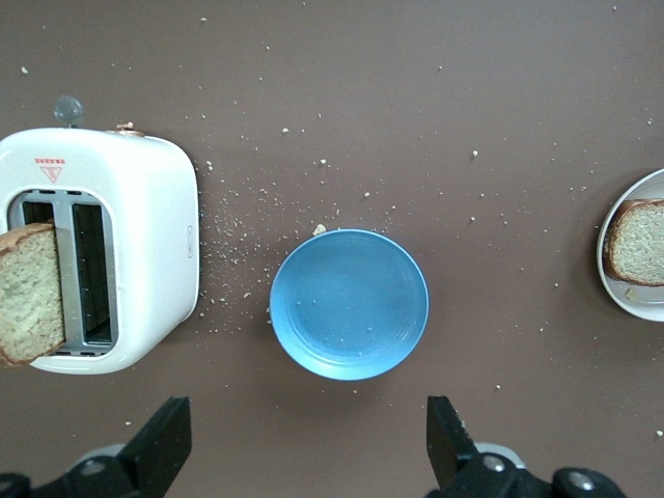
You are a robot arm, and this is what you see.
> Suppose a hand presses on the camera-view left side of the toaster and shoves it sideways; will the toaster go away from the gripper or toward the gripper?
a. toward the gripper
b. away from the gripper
a. toward the gripper
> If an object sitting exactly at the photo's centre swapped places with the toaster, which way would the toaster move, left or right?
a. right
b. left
a. right
